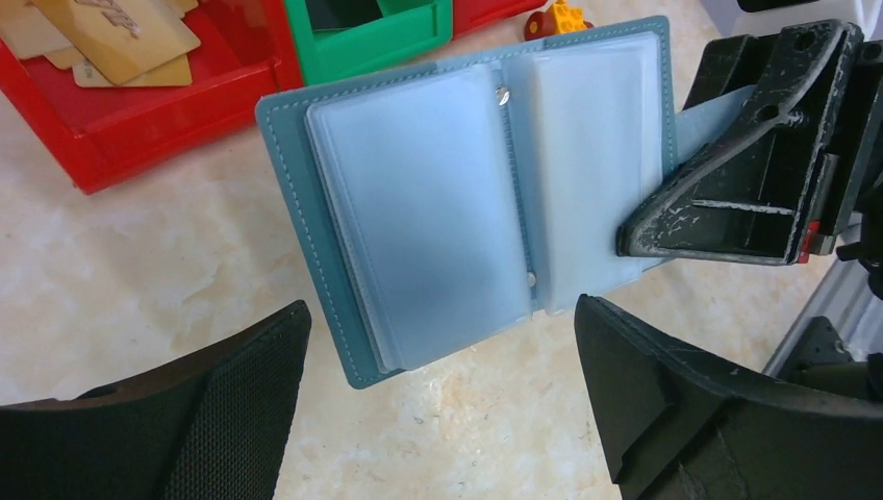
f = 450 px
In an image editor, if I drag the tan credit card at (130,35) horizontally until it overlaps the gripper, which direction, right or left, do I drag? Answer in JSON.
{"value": "right"}
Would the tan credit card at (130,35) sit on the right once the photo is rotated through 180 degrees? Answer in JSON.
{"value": "yes"}
